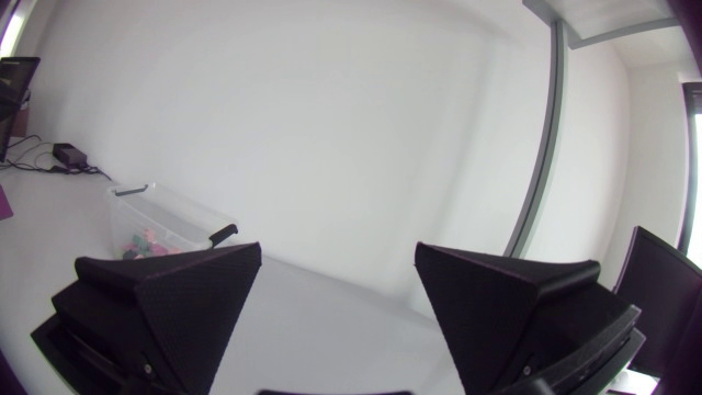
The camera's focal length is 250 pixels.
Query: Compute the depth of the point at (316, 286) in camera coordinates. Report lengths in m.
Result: About 0.709 metres from the camera.
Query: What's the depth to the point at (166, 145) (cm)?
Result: 73.7 centimetres, roughly.
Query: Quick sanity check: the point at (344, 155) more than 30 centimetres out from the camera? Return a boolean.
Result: true
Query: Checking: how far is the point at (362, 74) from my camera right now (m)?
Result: About 0.738 metres from the camera.
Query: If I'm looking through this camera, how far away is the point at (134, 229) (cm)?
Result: Depth: 35.0 centimetres.
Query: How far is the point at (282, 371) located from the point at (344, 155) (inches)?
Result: 24.0 inches
